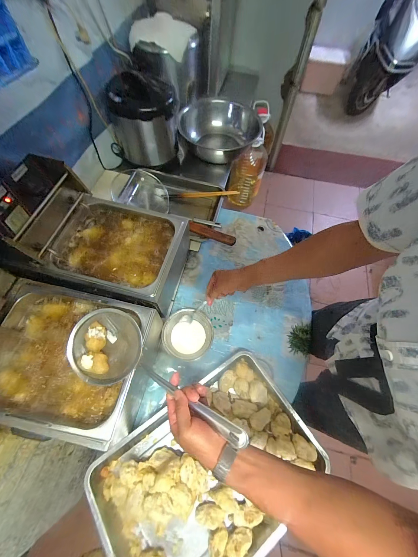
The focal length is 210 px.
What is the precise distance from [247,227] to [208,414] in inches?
27.35

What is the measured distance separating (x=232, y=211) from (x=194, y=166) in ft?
1.145

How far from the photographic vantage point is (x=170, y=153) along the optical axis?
918 mm

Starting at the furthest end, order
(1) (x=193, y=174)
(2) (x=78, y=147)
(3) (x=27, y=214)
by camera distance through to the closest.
(1) (x=193, y=174) > (2) (x=78, y=147) > (3) (x=27, y=214)

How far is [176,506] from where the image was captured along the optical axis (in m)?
0.444

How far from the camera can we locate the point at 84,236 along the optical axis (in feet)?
2.082

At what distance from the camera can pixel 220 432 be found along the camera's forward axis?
1.092 feet

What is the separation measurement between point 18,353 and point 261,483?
0.542m

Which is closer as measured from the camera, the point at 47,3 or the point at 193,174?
the point at 47,3

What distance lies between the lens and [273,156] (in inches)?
89.55

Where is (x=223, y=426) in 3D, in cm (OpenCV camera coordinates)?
(2.3, 23.6, 33.8)

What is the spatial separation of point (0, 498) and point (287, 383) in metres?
0.760

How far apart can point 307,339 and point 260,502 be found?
48.5 cm

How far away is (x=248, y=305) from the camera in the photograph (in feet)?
2.395

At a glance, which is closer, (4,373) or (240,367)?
(4,373)

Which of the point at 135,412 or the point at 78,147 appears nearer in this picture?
the point at 135,412

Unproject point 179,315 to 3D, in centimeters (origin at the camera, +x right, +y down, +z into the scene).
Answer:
(-8.9, 11.4, 64.8)

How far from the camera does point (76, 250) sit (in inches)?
23.95

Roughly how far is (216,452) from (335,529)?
0.157m

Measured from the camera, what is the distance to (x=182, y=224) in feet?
2.130

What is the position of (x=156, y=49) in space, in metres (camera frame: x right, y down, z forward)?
(-0.197, -0.860, 0.796)

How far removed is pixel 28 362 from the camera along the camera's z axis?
46.8 centimetres

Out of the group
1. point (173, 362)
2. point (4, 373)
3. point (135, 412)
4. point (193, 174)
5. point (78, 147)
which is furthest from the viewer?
point (193, 174)
